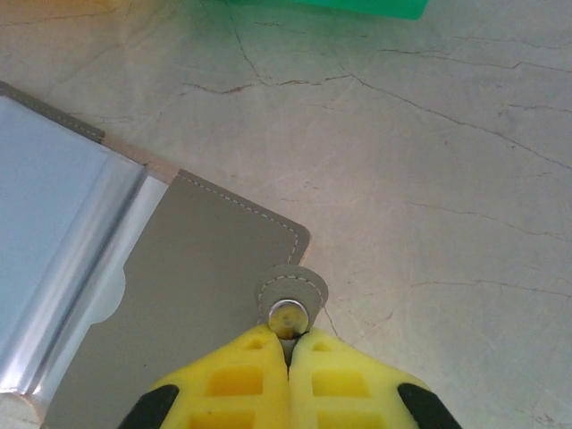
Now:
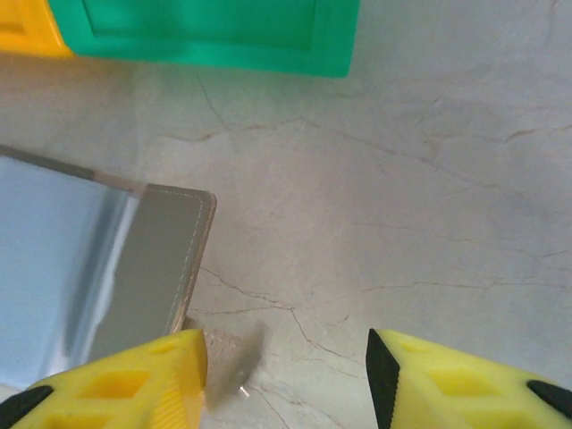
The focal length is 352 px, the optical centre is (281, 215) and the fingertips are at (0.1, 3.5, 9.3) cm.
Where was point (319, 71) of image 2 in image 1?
[388, 6]
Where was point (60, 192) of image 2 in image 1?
[61, 149]
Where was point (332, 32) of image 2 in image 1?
out of view
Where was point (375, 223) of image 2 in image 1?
[433, 205]
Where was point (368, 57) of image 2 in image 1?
[437, 11]
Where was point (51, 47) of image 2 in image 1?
out of view
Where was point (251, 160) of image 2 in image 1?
[287, 120]
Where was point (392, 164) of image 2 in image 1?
[459, 135]
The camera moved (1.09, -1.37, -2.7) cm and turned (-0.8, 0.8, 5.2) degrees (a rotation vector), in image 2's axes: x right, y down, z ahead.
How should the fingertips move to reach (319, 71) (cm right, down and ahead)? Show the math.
In image 1: (388, 6)
Lens distortion: small
With the camera's turn undone = (388, 6) rotated by (0.8, -0.8, -5.2) degrees = (364, -9)
Parallax in y = -9 - 71 = -80 px
Pixels from centre = -9 - 215 = -224 px
Depth = (focal length * move down - pixels from centre * move ahead) / parallax = (352 * (-1.37) - (-224) * (-2.7)) / (-80) = (-482.24 - 604.8) / (-80) = -1087.04 / (-80) = 13.6 cm
Right of the camera = (x - centre x) * depth / focal length = (319 - 281) * 13.6 / 352 = 1.5 cm
Down from the camera = (y - centre y) * depth / focal length = (71 - 215) * 13.6 / 352 = -5.6 cm
From the fingertips = (right, down, depth) - fingertips = (1.5, -5.6, 13.6) - (0.1, 3.5, 9.3) = (1.4, -9.1, 4.3) cm
Would the fingertips close on that exact spot? no
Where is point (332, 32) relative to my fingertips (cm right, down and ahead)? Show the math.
In image 1: out of view, so can't triangulate
Depth by eye: about 12.4 cm
Right of the camera = (x - centre x) * depth / focal length = (332 - 281) * 12.4 / 352 = 1.8 cm
Down from the camera = (y - centre y) * depth / focal length = (32 - 215) * 12.4 / 352 = -6.4 cm
From the fingertips = (right, down, depth) - fingertips = (1.8, -6.4, 12.4) - (0.1, 3.5, 9.3) = (1.7, -9.9, 3.1) cm
Would the fingertips close on that exact spot? no
